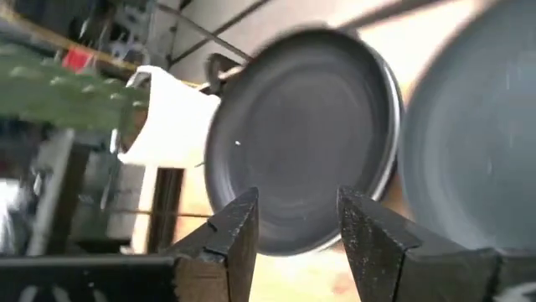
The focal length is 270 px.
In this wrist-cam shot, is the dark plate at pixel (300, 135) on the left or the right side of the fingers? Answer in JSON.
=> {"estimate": "right"}
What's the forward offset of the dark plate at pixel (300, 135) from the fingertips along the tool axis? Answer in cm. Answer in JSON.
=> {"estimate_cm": 13.9}
